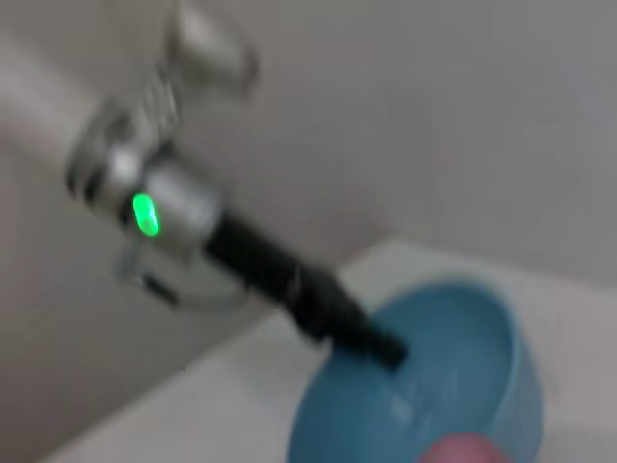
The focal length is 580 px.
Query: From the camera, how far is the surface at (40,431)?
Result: Approx. 1211 millimetres
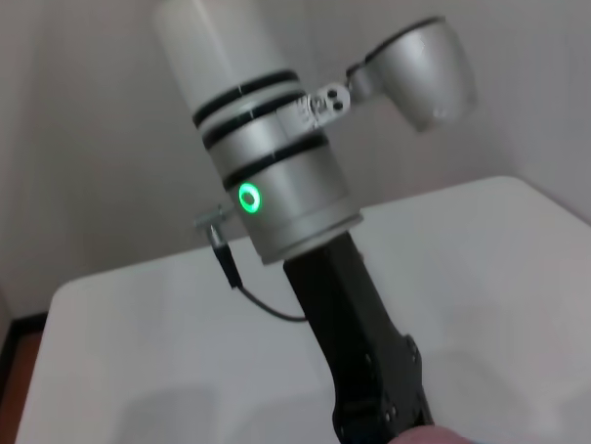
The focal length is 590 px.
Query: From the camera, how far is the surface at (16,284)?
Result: Approx. 1397 millimetres
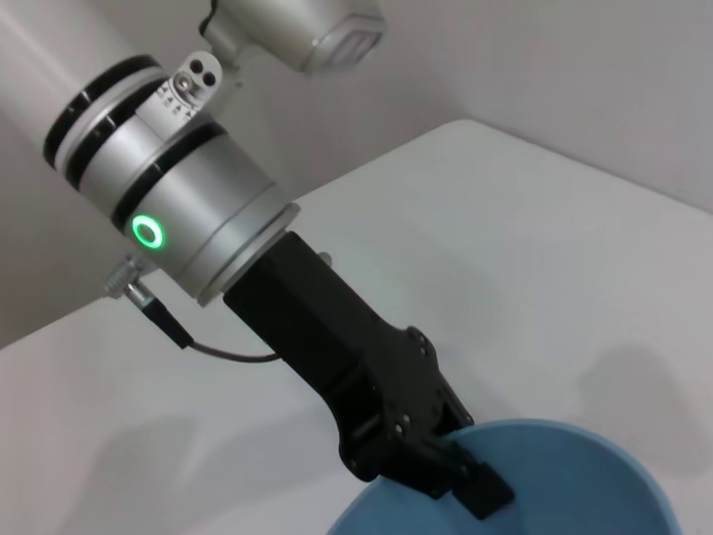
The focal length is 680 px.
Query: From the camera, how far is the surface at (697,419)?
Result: Approx. 407 millimetres
